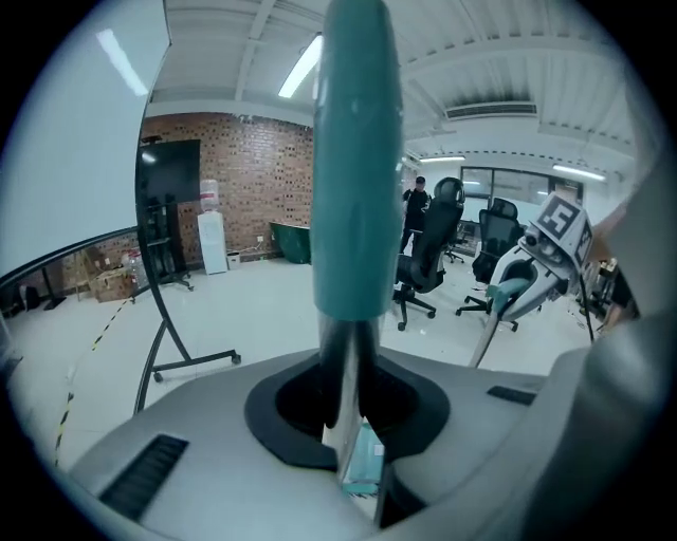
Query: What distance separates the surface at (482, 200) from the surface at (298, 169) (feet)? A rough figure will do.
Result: 15
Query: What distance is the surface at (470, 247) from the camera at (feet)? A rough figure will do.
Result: 13
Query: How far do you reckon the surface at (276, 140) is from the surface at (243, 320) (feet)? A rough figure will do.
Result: 9
